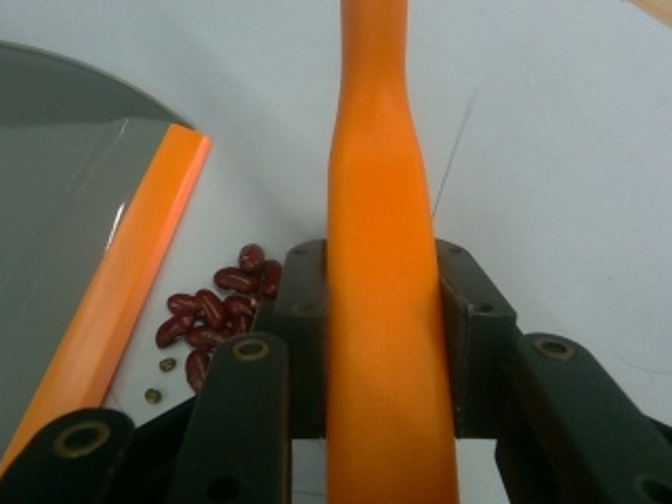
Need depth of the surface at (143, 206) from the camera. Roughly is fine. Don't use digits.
Sixteen centimetres
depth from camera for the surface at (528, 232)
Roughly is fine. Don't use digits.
Eighteen centimetres
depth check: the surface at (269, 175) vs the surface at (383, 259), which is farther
The surface at (269, 175)
